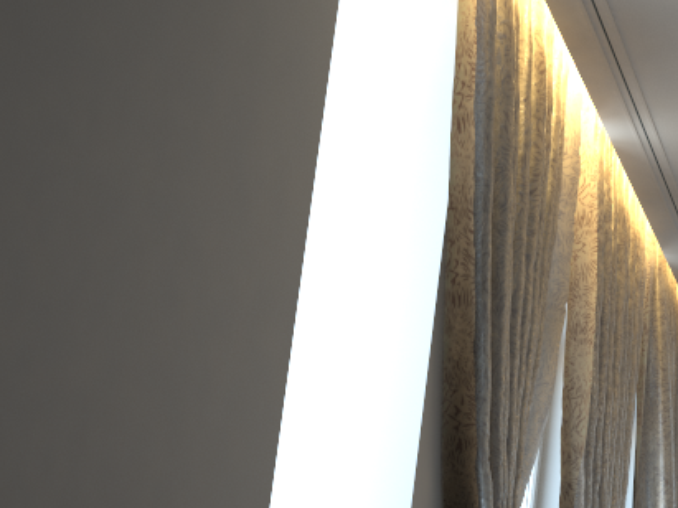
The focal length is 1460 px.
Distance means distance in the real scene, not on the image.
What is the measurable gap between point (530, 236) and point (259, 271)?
2.60m

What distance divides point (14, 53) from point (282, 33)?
140 cm

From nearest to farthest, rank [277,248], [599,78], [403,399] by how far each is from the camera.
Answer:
1. [277,248]
2. [403,399]
3. [599,78]

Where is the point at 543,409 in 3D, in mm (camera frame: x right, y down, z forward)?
(1004, 763, 7108)

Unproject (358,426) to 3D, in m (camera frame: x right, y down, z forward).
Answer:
(0.08, 0.70, 5.89)

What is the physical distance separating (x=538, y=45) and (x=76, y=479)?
162 inches

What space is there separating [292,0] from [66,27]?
4.17 feet

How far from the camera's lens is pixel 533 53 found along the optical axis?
6925 millimetres

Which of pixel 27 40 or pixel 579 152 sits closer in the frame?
pixel 27 40

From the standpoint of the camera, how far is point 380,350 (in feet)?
19.5

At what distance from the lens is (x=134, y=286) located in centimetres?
367

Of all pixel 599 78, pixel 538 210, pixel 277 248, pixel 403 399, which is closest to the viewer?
pixel 277 248

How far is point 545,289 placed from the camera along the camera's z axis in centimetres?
713

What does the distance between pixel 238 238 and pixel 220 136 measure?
11.9 inches

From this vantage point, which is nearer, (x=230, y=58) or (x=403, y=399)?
(x=230, y=58)

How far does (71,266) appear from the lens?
3.40 meters

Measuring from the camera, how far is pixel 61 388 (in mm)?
3367

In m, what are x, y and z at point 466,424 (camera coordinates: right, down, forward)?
(0.52, 0.70, 5.97)

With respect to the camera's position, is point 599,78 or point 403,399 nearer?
point 403,399

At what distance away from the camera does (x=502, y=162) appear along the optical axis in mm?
6250

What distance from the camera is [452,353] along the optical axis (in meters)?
5.98

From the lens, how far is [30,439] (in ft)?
10.7

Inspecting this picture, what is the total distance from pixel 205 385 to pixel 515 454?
2702mm
